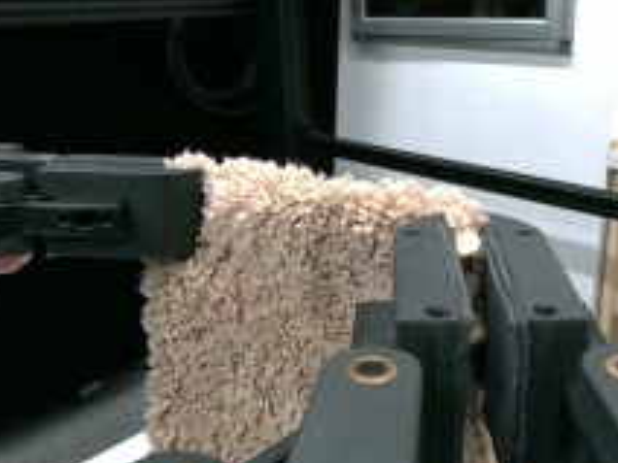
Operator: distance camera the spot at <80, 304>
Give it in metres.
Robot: 1.669 m
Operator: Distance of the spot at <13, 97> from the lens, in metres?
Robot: 1.309 m
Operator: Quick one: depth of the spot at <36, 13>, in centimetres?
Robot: 119.8 cm
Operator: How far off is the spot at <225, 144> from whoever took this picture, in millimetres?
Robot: 1636 mm
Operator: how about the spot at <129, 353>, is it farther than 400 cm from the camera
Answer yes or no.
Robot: no
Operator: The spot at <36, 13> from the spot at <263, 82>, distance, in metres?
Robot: 0.499 m
